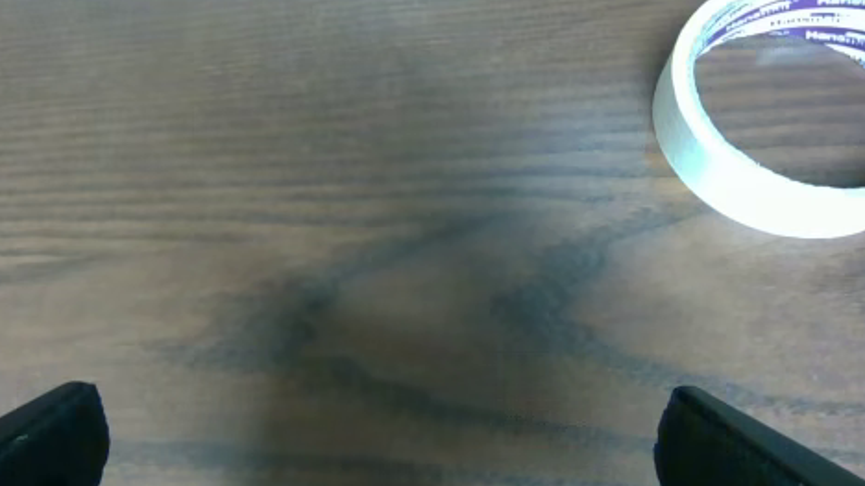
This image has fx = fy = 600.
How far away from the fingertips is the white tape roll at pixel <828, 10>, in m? 0.220 metres
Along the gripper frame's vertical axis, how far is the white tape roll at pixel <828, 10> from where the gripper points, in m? 0.042 metres up
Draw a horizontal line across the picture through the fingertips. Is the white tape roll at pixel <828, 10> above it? yes
